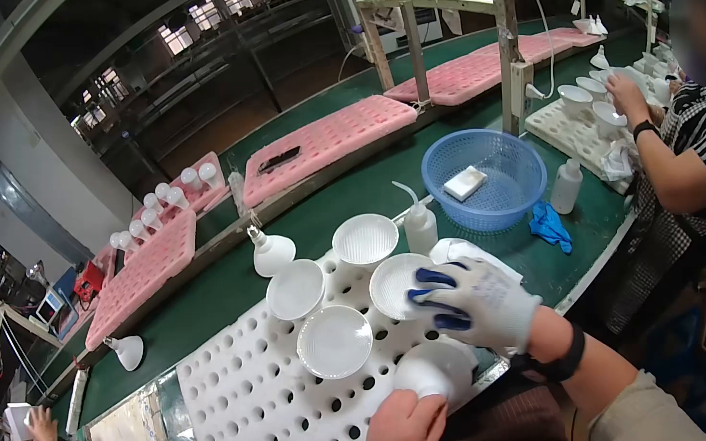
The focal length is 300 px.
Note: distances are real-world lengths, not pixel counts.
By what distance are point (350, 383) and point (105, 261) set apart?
123.7 centimetres

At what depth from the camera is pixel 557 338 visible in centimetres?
23.9

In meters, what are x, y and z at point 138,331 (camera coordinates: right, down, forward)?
(-0.661, 0.318, 0.688)

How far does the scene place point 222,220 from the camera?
41.67 inches

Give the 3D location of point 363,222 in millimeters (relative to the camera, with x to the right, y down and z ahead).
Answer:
(20, 3, 545)

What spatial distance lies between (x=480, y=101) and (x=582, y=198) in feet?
1.759

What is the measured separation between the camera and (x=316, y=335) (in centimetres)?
42.3

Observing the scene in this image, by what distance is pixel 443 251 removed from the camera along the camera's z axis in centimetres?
54.5

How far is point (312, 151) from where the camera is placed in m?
0.817

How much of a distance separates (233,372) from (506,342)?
19.85 inches

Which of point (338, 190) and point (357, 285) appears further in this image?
point (338, 190)

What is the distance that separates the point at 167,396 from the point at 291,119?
3.758 ft

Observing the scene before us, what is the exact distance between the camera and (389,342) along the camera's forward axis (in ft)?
1.541

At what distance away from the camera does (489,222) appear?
0.565 metres

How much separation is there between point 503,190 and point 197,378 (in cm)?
83.1

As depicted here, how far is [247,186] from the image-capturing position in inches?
33.10

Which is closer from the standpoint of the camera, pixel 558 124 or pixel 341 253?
pixel 341 253

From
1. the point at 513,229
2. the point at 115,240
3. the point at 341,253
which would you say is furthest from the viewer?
the point at 115,240

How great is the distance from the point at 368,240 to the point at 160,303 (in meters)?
0.650

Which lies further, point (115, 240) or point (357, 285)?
point (115, 240)

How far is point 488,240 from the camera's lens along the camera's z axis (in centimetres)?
58.8

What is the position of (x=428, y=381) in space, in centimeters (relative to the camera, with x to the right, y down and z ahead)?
(9.8, 20.1, 32.7)

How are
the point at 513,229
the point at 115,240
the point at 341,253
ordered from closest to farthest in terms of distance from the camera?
the point at 341,253
the point at 513,229
the point at 115,240
